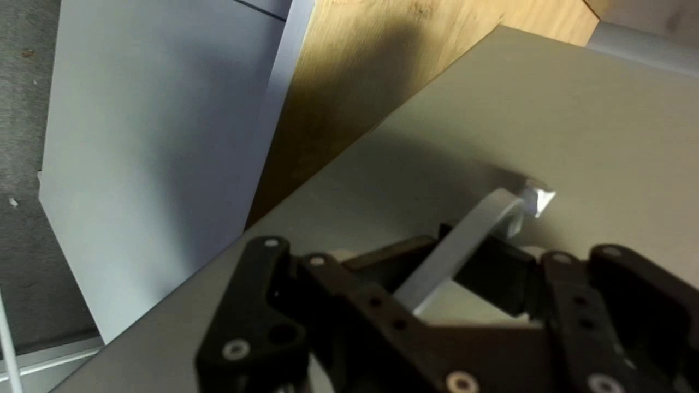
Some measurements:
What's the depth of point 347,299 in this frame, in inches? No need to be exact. 4 in.
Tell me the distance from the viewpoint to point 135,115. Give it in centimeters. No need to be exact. 49 cm.
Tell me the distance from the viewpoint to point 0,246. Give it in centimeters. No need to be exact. 90 cm.
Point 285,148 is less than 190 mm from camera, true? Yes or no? No.
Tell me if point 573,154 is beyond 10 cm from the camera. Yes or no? Yes.
